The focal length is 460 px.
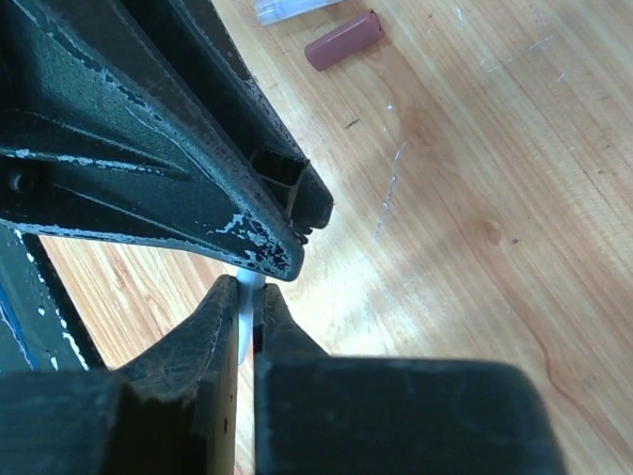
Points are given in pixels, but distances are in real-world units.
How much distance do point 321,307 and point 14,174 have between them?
149 millimetres

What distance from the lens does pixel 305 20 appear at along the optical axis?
0.655 feet

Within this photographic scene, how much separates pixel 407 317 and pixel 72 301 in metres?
0.246

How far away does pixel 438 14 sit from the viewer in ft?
0.579

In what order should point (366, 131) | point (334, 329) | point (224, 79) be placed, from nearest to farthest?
point (224, 79)
point (366, 131)
point (334, 329)

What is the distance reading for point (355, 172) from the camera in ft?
0.664

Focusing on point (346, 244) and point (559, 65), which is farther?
point (346, 244)

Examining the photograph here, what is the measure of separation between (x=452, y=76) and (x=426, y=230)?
60 mm

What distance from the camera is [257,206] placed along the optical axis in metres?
0.101

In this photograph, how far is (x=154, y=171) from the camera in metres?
0.098

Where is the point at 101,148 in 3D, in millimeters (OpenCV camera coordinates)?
(-48, -20, 98)

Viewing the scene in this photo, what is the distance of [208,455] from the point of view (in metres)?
0.060

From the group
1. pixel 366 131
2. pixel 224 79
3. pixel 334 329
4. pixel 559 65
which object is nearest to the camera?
pixel 224 79

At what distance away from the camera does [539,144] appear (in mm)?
170

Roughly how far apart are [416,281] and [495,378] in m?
0.166

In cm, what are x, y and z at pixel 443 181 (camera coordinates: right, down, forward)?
(4.9, -2.2, 18.7)

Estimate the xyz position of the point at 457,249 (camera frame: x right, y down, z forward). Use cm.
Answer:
(5.5, 0.5, 19.0)

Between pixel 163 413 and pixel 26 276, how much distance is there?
365 mm

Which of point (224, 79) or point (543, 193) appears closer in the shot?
point (224, 79)

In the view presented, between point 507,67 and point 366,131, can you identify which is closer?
point 507,67

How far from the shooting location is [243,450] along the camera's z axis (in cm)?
5.5

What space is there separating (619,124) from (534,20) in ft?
0.147

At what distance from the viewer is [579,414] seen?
0.593 feet
